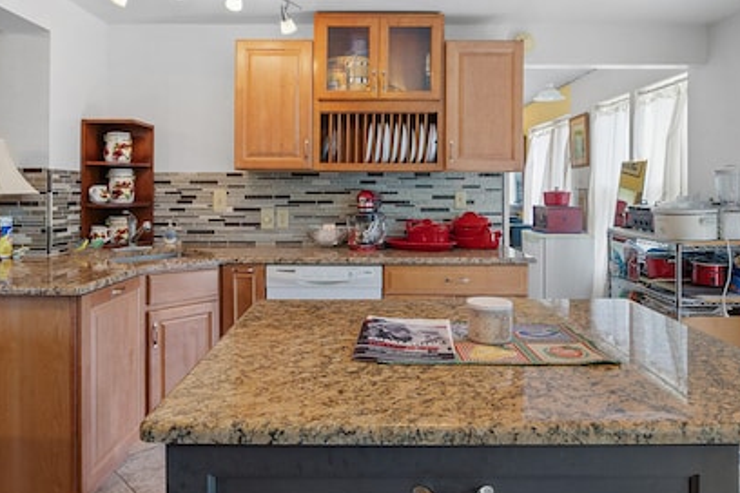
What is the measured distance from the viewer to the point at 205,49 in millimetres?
3341

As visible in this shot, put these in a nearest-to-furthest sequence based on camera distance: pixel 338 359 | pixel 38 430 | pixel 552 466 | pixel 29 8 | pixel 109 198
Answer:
pixel 552 466 → pixel 338 359 → pixel 38 430 → pixel 29 8 → pixel 109 198

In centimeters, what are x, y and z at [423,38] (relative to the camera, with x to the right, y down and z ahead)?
(32, -123, 309)

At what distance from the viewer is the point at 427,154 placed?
316cm

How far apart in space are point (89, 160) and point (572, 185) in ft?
15.7

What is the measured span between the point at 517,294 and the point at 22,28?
2.95 meters

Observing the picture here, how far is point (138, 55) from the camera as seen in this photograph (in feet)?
10.9

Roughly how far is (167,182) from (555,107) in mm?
4788

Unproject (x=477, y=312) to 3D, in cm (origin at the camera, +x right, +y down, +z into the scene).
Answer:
(24, 14, 119)

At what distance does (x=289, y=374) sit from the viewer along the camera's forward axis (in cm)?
100

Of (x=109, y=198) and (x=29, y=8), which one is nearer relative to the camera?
(x=29, y=8)

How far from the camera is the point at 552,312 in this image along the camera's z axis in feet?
5.01

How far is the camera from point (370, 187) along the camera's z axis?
3.42m

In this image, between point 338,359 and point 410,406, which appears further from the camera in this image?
point 338,359

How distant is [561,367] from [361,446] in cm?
44

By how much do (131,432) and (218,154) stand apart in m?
1.72

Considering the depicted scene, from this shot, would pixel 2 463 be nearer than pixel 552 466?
No

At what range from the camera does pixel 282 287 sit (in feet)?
9.28

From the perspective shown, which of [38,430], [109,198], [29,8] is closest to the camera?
[38,430]

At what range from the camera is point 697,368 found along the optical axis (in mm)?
1058

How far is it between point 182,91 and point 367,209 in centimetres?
143

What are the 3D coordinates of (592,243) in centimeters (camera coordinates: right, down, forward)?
(195, -4, 475)

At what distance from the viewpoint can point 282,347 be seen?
118 cm
